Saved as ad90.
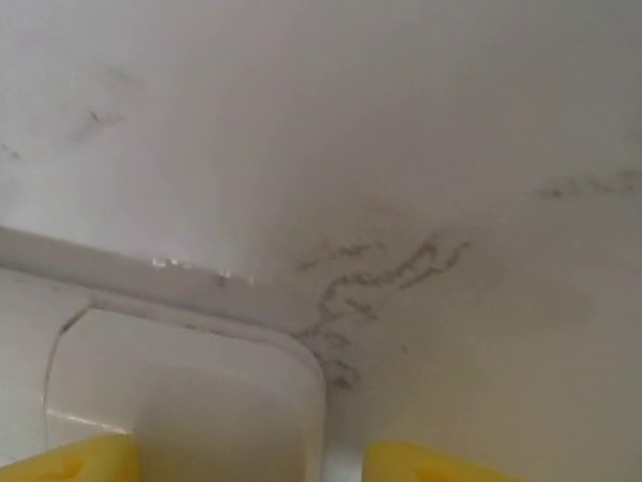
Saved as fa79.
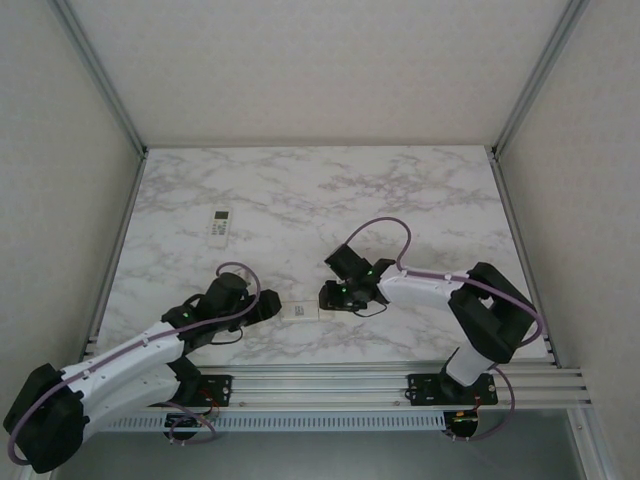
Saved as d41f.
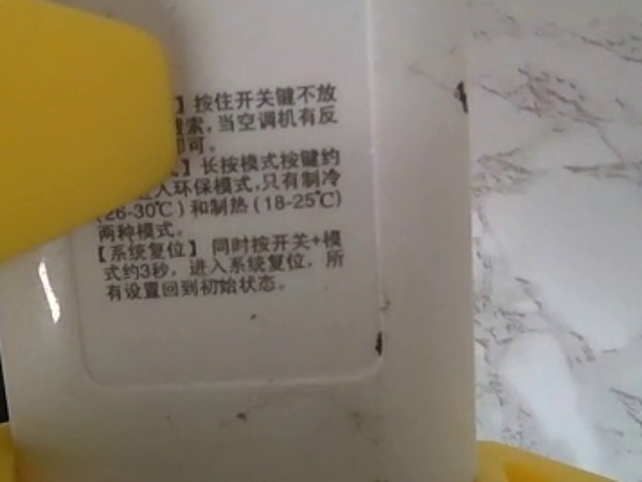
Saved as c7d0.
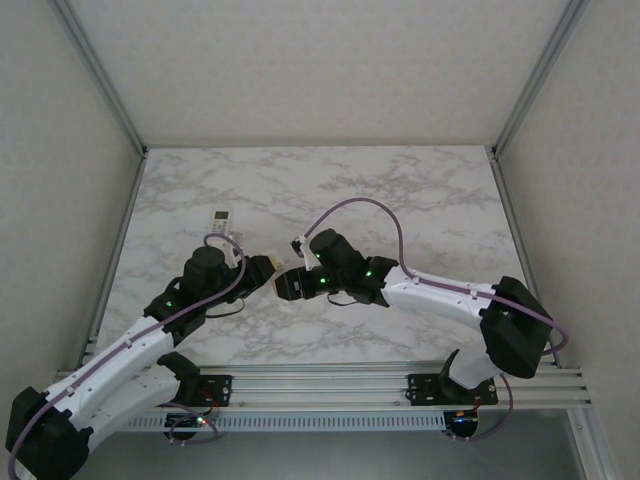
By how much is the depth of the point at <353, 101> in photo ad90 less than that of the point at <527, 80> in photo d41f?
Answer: 14.3 centimeters
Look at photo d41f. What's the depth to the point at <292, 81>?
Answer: 6.9 centimeters
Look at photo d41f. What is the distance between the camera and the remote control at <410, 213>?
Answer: 7.2 centimeters
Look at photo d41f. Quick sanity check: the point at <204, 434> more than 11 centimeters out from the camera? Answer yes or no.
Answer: no
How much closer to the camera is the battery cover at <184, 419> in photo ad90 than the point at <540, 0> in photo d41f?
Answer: 14.0 centimeters
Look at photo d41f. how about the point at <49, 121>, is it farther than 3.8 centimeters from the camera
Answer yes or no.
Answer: yes
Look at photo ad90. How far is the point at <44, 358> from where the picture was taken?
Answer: 9.7 centimeters
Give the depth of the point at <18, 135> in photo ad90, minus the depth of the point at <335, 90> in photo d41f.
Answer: 3.8 centimeters
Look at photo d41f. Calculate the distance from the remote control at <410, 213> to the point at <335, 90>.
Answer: 1.4 centimeters
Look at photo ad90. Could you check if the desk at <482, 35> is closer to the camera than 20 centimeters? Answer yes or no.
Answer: yes
